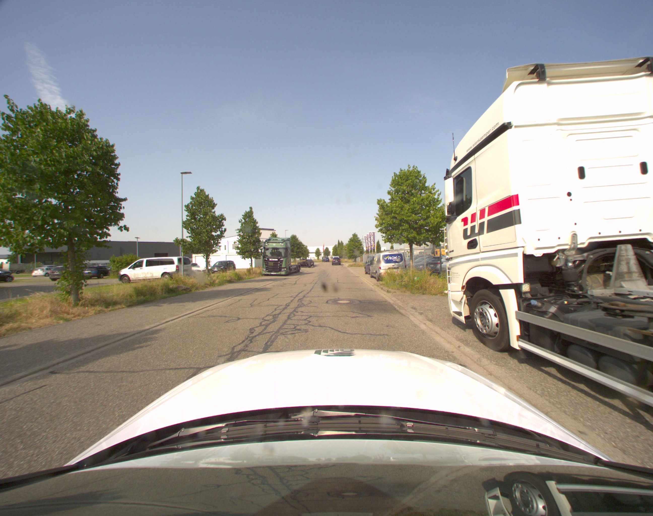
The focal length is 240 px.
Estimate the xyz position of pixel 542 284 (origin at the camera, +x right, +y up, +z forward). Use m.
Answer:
(3.46, -0.44, 4.00)

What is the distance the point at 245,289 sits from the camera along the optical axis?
13013 mm

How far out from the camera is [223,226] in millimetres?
15834

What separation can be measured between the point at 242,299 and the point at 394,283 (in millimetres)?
6381

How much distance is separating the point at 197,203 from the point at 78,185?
770cm

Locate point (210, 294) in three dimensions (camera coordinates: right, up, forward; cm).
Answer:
(-548, -172, 1107)

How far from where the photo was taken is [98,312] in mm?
7383

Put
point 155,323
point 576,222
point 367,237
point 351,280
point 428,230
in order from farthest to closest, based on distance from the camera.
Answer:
point 367,237 > point 351,280 > point 428,230 > point 155,323 > point 576,222

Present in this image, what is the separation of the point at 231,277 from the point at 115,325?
12.2 m

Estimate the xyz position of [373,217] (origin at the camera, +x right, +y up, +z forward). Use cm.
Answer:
(209, 188, 1199)

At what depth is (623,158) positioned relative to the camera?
3202 mm

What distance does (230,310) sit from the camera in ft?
25.6

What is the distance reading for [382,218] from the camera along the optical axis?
10.8 meters

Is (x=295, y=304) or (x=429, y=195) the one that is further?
(x=429, y=195)

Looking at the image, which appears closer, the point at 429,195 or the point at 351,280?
the point at 429,195

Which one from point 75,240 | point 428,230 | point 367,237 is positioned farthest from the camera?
point 367,237

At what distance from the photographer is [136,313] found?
24.5 ft

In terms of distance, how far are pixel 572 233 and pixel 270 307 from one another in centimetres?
715

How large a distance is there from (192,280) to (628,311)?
1550 centimetres

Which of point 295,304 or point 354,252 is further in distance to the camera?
point 354,252

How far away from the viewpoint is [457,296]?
4660 millimetres

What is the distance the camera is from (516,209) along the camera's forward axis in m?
3.05

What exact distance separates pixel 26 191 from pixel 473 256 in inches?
416
